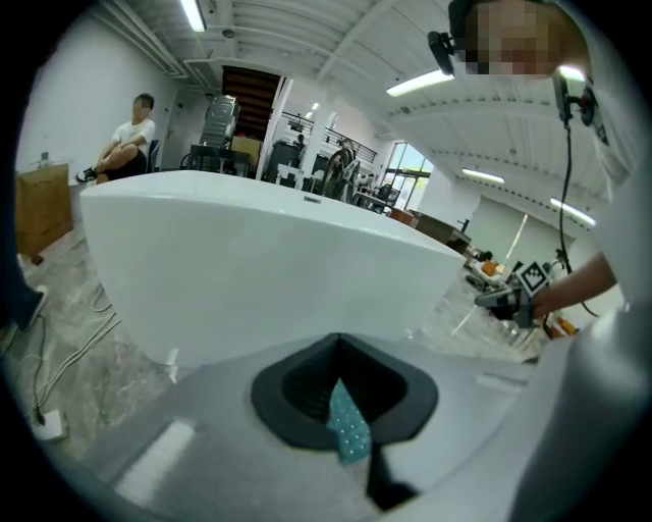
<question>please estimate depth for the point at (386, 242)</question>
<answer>15.3 inches</answer>
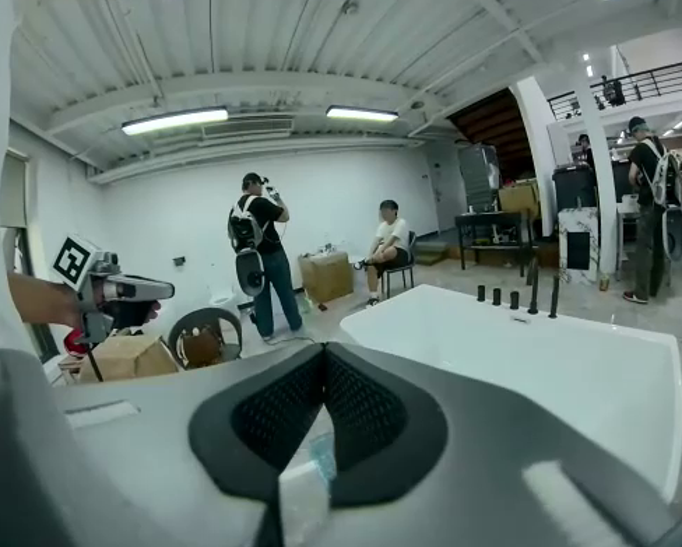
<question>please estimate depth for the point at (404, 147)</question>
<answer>172.3 inches</answer>
